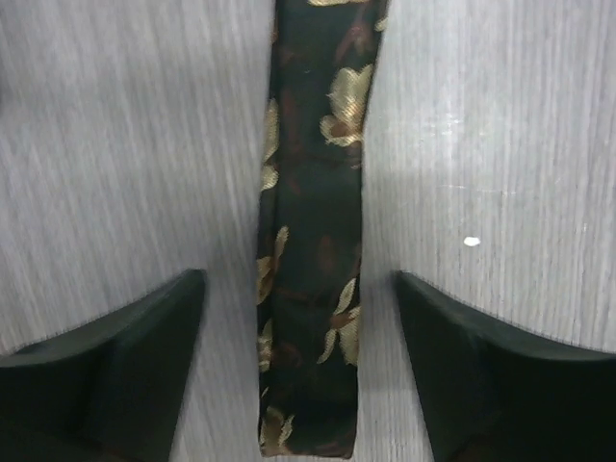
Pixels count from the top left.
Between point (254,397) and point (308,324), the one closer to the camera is point (308,324).
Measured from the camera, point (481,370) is 8 centimeters away.
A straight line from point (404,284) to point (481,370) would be 6 centimeters long.
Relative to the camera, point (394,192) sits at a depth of 14 centimeters.
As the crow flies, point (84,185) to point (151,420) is 10 centimeters.
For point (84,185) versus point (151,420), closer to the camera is point (151,420).
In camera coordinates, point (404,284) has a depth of 14 centimeters.
